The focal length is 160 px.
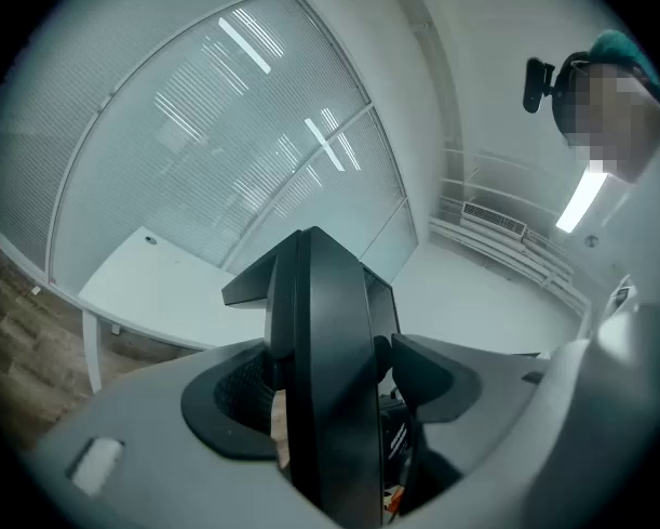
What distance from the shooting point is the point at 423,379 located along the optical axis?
7.3 centimetres

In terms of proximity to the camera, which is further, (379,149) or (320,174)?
(379,149)

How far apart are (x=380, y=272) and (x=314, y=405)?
2.18 metres

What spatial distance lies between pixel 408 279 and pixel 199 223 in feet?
8.66

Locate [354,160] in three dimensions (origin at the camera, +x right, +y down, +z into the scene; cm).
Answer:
(19.3, -80.9, 112.9)

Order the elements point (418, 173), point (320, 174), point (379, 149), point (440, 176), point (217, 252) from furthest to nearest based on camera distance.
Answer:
point (440, 176) → point (418, 173) → point (379, 149) → point (320, 174) → point (217, 252)

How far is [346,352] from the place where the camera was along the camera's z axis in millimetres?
93

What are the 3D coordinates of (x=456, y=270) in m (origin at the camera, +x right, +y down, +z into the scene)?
(2.030, 0.118, 2.235)

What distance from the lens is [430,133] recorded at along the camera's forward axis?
145.5cm

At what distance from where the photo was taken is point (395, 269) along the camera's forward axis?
241.5 centimetres

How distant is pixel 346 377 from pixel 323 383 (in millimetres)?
17

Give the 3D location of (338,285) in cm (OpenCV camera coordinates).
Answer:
(0.6, 1.3, 10.5)

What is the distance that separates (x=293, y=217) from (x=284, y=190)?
19.7 cm

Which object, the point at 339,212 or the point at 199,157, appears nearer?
the point at 199,157

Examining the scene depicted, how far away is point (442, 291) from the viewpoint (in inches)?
86.11

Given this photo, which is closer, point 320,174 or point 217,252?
point 217,252

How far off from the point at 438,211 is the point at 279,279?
3.19 meters

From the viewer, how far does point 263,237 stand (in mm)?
1008

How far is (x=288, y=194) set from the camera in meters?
0.97

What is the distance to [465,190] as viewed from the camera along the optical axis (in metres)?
1.99

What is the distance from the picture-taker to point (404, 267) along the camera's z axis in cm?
253.8

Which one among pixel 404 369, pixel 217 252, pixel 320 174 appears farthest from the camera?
pixel 320 174

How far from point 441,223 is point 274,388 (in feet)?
9.62
